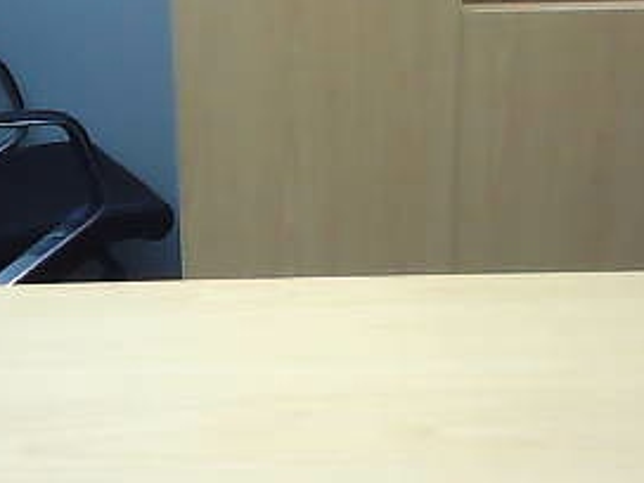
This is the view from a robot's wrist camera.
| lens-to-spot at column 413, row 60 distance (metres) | 1.89 |
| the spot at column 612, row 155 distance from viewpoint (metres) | 1.98 |
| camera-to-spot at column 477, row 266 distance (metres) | 2.04 |
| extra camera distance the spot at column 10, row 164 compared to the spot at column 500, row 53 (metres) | 0.33 |
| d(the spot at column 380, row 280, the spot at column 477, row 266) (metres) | 1.31 |
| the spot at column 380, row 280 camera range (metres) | 0.76 |
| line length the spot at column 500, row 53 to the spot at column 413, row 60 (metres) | 0.16 |
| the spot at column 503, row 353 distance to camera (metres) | 0.64 |
